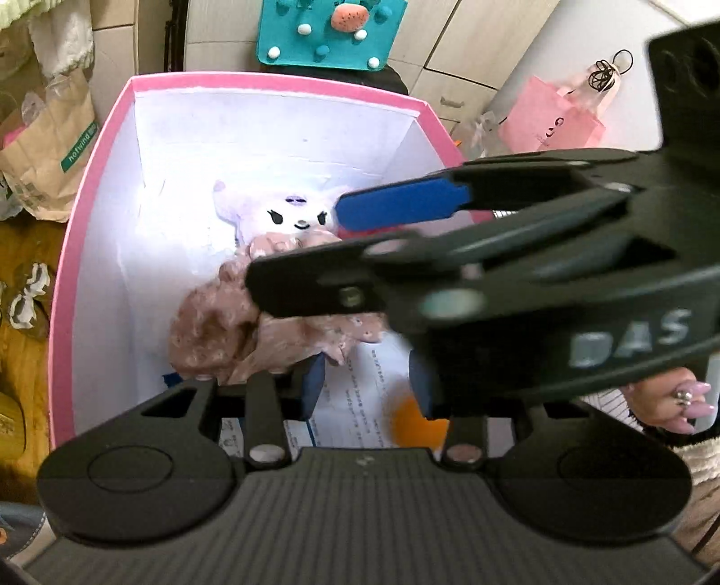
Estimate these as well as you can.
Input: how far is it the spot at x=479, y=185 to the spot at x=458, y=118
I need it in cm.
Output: Just about 119.2cm.
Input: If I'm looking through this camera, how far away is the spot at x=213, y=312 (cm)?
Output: The camera is 14.2cm from the spot at x=213, y=312.
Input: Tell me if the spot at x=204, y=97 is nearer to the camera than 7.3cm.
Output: No.
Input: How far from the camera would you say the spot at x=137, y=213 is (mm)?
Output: The depth is 189mm.
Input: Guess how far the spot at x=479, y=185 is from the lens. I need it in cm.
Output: Maybe 12.4cm.
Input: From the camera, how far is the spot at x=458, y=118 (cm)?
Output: About 112.8cm.
